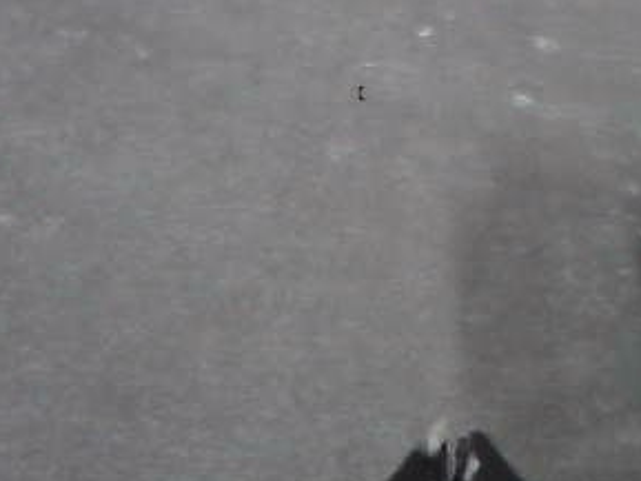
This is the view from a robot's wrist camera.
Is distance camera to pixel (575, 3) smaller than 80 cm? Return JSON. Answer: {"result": true}
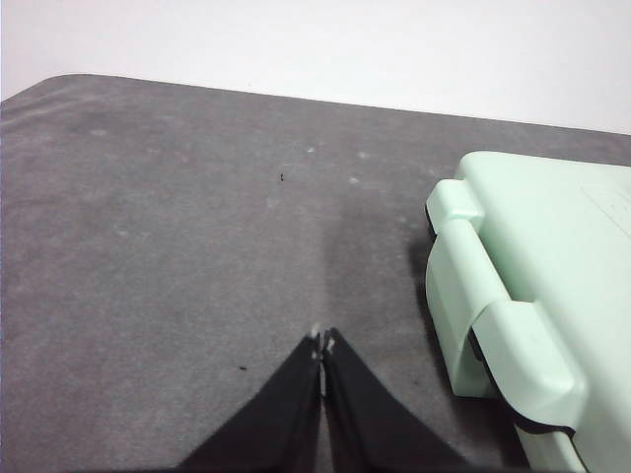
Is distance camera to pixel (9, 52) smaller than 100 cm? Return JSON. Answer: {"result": true}
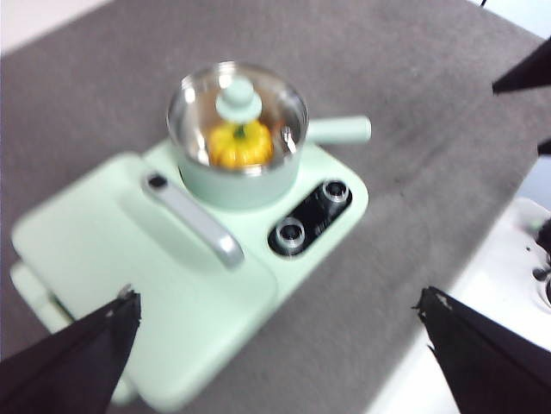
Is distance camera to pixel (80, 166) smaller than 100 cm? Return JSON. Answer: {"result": true}
